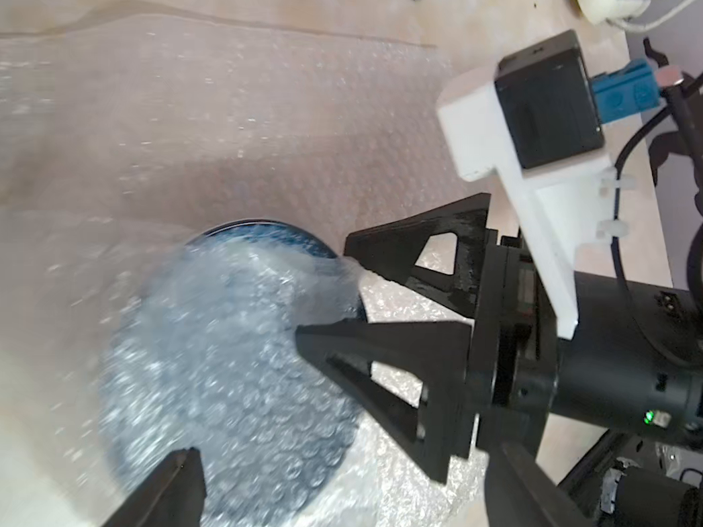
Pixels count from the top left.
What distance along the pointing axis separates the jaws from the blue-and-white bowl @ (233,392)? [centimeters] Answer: around 6.8 cm
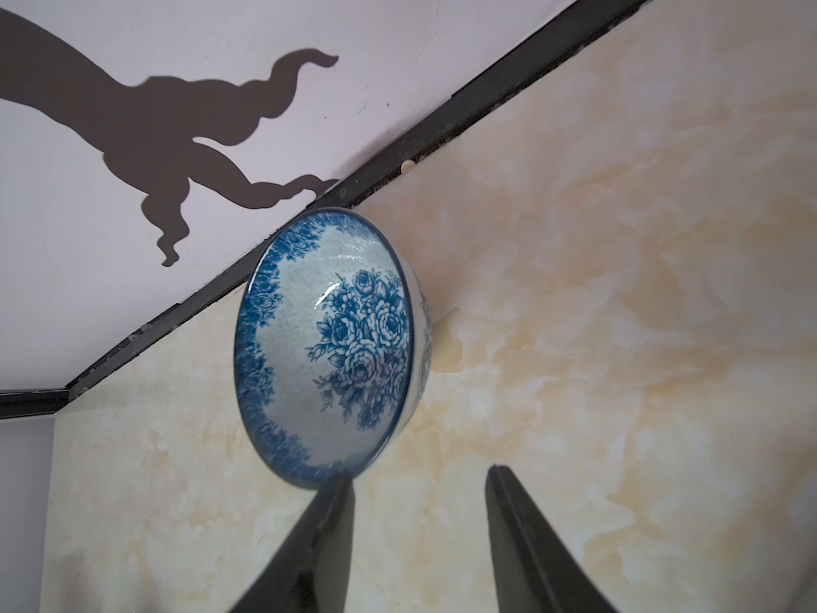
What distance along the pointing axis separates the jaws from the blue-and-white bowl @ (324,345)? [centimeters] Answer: around 10.8 cm
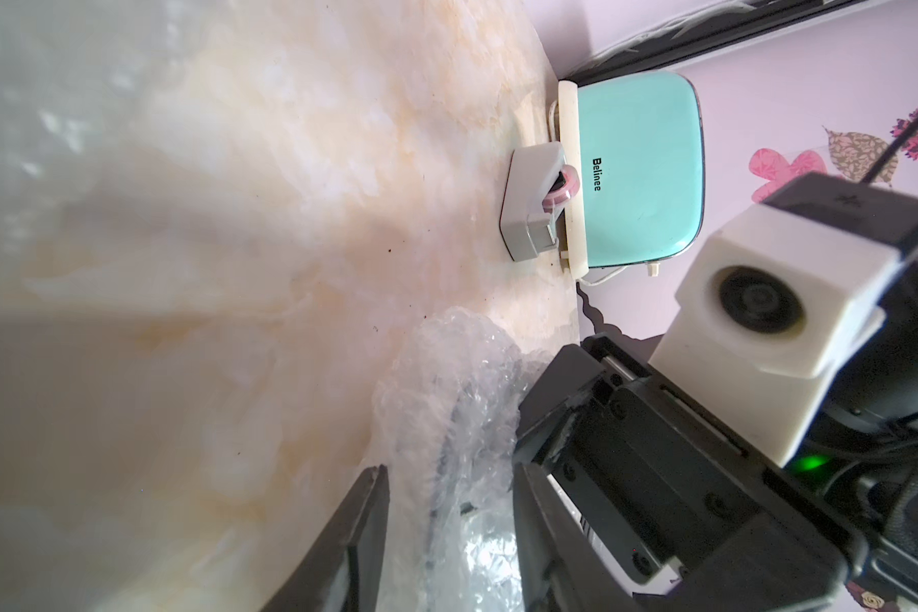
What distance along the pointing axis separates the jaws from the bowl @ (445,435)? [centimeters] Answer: around 2.0 cm
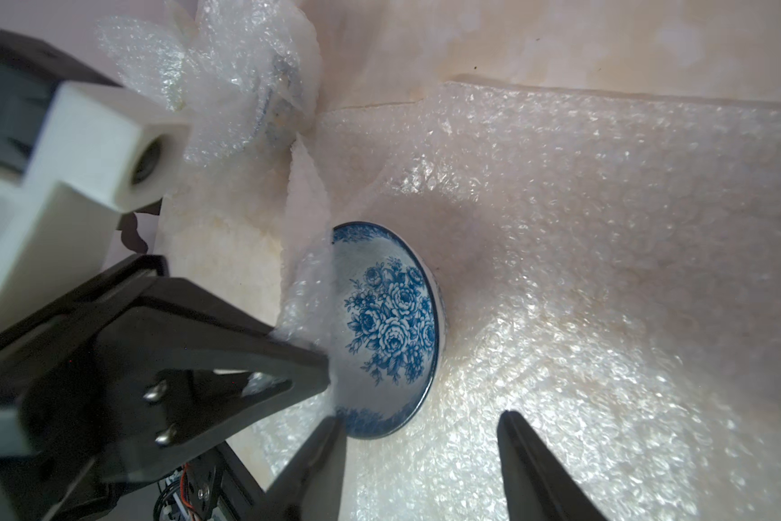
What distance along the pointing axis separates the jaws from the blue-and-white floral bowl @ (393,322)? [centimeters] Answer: around 9.7 cm
